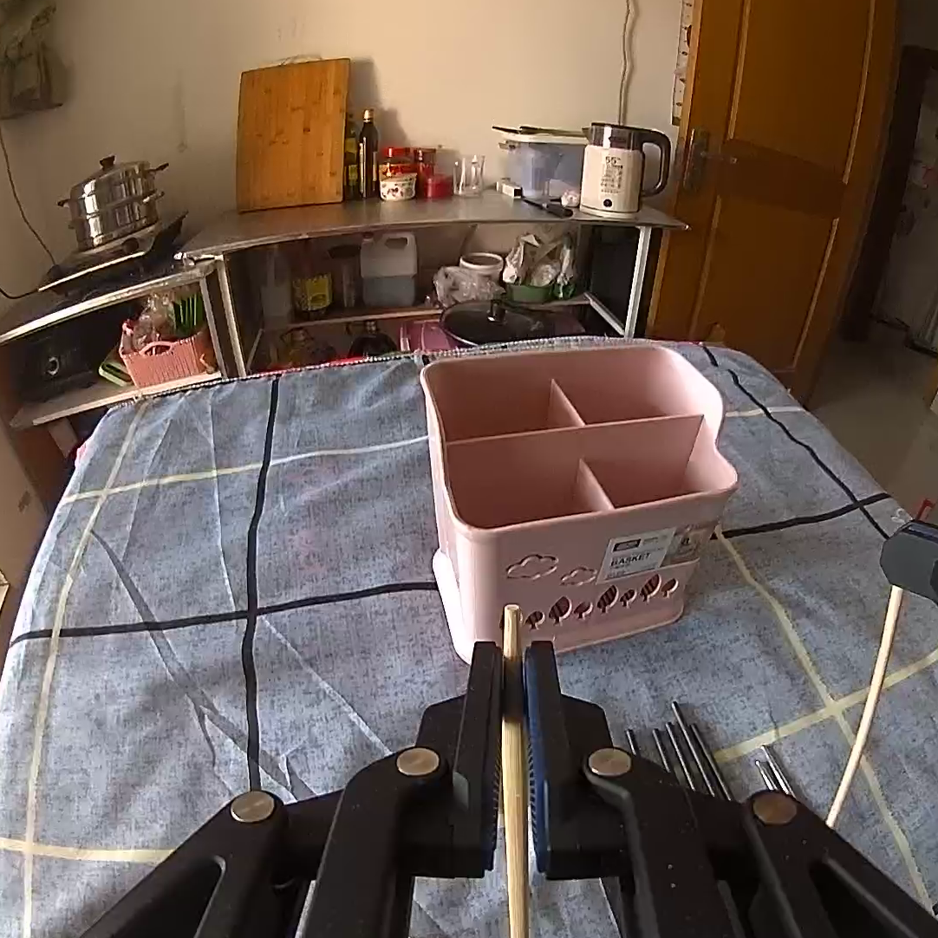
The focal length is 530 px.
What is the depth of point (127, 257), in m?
0.82
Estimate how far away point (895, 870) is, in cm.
19.3
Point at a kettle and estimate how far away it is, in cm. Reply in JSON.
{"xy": [618, 169], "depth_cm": 101.9}
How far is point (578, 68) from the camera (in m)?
1.15
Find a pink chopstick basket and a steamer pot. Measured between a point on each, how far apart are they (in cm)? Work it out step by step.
Pink chopstick basket: at (575, 468), depth ≈ 26.9 cm
Steamer pot: at (111, 204), depth ≈ 80.8 cm
Gap in the image plane ≈ 121.4 cm
Depth gap = 80.8 - 26.9 = 53.9 cm
Straight-line distance = sqrt(gap in the image plane^2 + depth gap^2) = sqrt(121.4^2 + 53.9^2) = 132.8 cm
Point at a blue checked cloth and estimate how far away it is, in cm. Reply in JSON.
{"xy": [193, 572], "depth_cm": 31.9}
